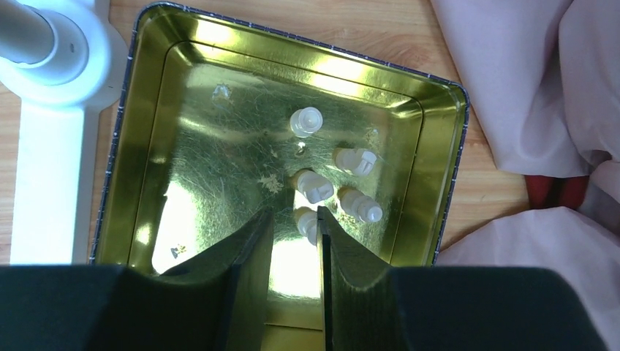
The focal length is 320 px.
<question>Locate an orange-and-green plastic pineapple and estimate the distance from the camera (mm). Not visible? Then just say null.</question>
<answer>null</answer>
<question>Find a tin. Give the pixel, then the depth in mm. Not visible? Then just say null.</question>
<answer>(146, 146), 180 millimetres</answer>
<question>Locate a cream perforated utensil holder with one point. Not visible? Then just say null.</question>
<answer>null</answer>
